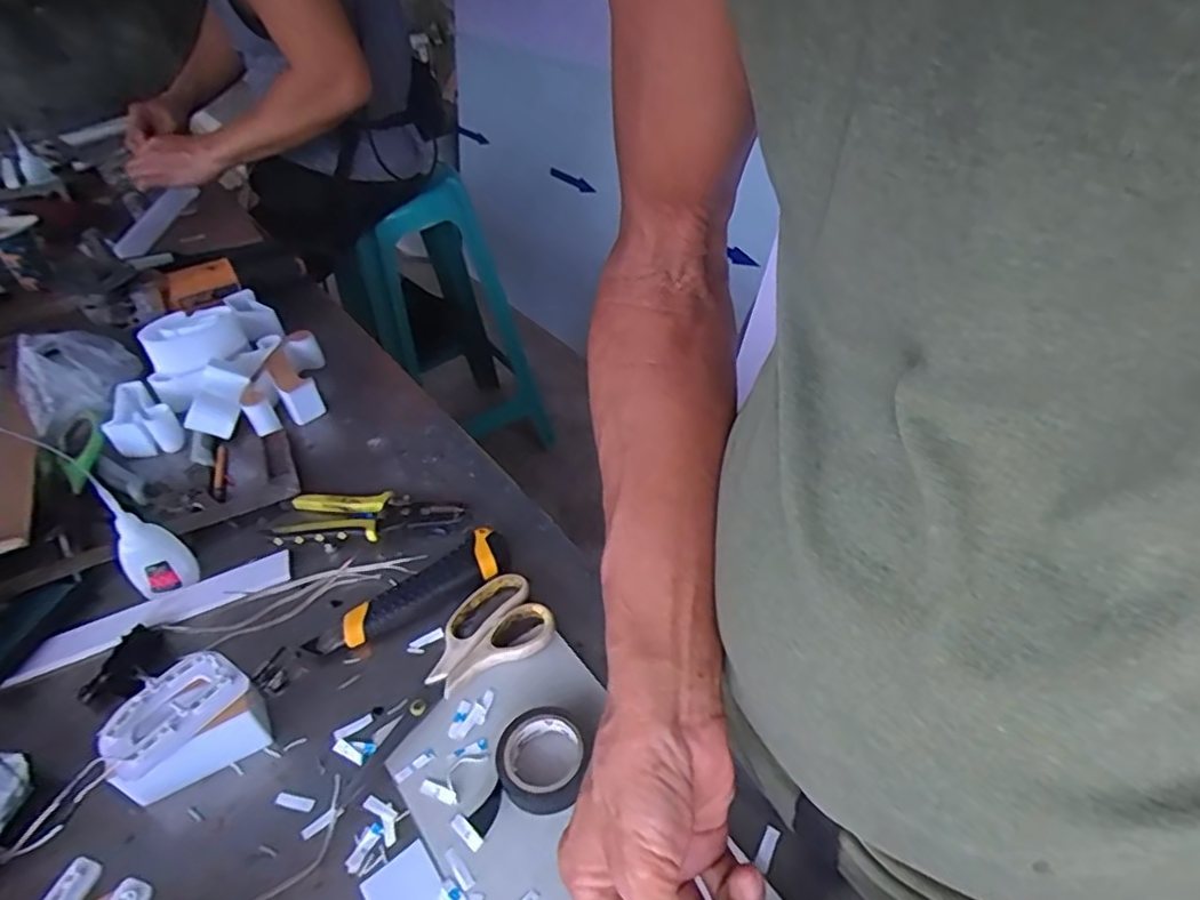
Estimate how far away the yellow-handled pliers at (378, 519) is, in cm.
60.9
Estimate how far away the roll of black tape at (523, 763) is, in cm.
42.4
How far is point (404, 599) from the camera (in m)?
0.531
